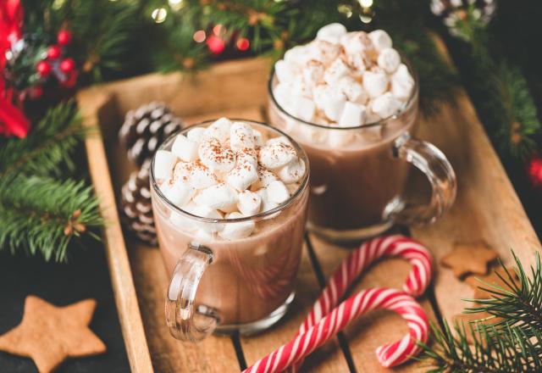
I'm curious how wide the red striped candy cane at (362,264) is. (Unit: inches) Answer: Approximately 1.6 in
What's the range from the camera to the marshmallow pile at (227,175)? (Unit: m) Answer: Approximately 0.511 m
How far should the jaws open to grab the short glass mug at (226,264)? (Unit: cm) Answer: Approximately 8.5 cm
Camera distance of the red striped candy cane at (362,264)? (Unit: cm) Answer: Approximately 59.2 cm
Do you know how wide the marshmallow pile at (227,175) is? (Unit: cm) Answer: Approximately 7.5 cm
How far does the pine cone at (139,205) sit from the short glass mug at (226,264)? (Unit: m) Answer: Approximately 0.094 m
